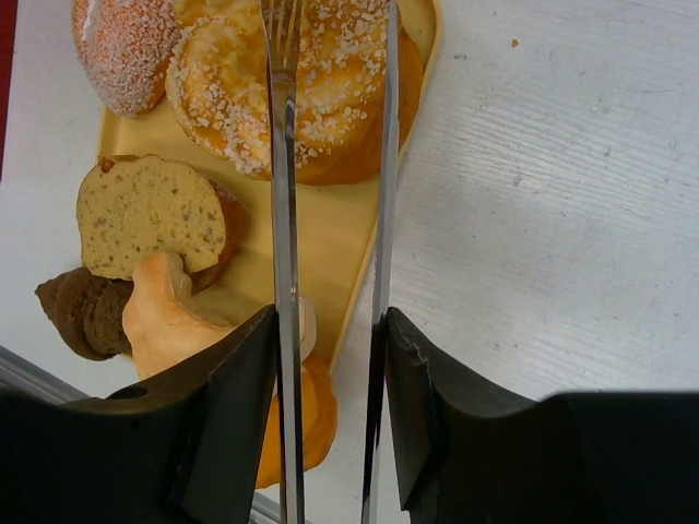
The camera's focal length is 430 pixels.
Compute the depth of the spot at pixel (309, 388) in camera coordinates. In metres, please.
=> Approx. 0.228 m
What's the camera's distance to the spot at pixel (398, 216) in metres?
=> Approx. 0.268 m
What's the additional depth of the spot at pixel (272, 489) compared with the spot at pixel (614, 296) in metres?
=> Approx. 0.100 m
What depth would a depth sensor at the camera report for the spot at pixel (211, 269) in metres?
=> Approx. 0.285 m
